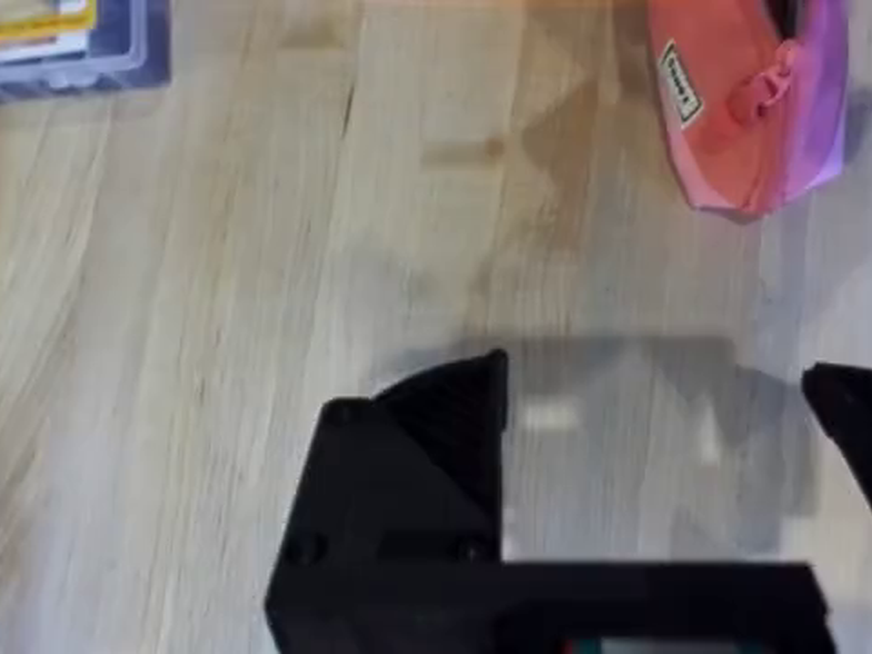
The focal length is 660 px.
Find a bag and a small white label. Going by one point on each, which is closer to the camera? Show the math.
Bag: at (751, 53), depth ≈ 26.1 cm
Small white label: at (682, 93), depth ≈ 31.1 cm
Comparison: 26.1 < 31.1
Answer: bag
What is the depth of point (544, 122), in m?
0.357
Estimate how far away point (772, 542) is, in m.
0.324
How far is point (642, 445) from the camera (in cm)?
33.4
